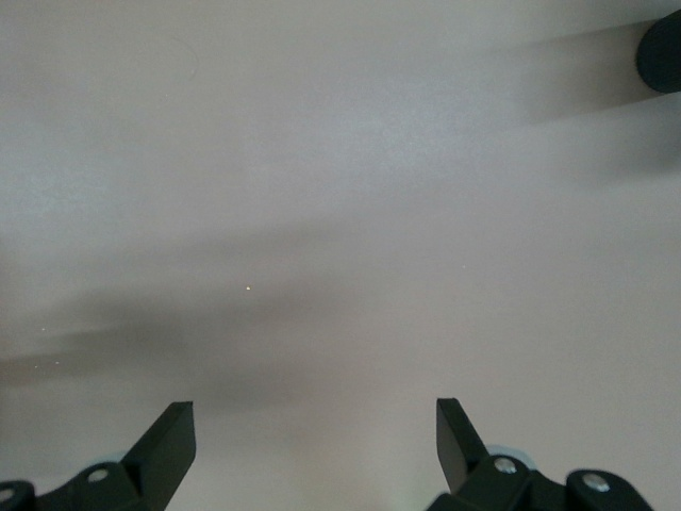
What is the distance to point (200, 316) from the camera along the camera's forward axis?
601mm

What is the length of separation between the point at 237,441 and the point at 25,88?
0.580m

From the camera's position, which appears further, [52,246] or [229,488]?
[229,488]

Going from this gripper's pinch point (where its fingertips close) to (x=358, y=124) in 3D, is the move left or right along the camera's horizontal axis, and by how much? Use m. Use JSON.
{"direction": "right", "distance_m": 0.031}

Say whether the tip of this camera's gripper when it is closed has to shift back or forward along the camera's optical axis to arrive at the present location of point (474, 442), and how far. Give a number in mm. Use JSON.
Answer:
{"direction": "back", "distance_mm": 48}

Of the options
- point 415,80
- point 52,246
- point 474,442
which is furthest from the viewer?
point 52,246

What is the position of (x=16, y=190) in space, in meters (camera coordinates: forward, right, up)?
(0.566, -0.453, 0.093)

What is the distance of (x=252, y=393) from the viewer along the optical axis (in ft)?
2.043

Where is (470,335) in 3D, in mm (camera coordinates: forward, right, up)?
(608, 189, -116)

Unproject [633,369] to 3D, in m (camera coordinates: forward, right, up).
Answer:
(0.619, 0.441, -0.171)

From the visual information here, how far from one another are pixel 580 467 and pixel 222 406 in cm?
57.2

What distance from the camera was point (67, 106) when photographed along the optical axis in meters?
0.547

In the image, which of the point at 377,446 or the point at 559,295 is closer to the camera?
the point at 559,295

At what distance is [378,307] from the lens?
0.599 metres

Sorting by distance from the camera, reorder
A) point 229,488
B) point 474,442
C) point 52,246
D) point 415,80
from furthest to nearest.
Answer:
point 229,488, point 52,246, point 415,80, point 474,442

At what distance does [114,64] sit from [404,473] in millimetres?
727

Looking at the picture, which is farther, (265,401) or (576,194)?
(265,401)

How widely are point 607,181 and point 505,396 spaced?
34.5 cm

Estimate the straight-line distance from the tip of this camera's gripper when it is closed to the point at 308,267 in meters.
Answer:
0.429

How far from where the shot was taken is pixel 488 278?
0.593m

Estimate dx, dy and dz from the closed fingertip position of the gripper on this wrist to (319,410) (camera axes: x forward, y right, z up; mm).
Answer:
(465, -25, -175)

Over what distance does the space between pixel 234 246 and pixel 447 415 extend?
1.555 feet

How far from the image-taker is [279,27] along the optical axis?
20.91 inches

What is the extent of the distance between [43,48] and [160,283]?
34.1 centimetres

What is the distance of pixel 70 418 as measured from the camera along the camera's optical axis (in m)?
0.629

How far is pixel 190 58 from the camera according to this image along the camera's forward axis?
0.537 m

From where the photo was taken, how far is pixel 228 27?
1.742 ft
